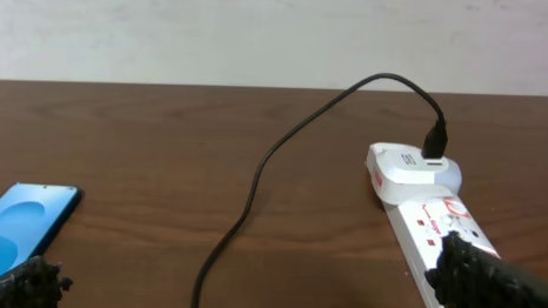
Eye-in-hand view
**the depth at pixel 226,218? Tell me briefly.**
Depth: 35.2 centimetres.

**the depth at pixel 303,146? Tell me briefly.**
Depth: 46.9 centimetres.

**the depth at pixel 18,221? Tell me briefly.**
Depth: 31.4 centimetres.

**the depth at pixel 249,154? Tell me briefly.**
Depth: 44.6 centimetres.

**the depth at pixel 147,227? Tell me briefly.**
Depth: 33.4 centimetres.

**the depth at pixel 227,290? Tell me briefly.**
Depth: 28.7 centimetres.

**How far off is pixel 331,116 from whoever took this picture? Tell me briefly.**
53.7 centimetres from the camera.

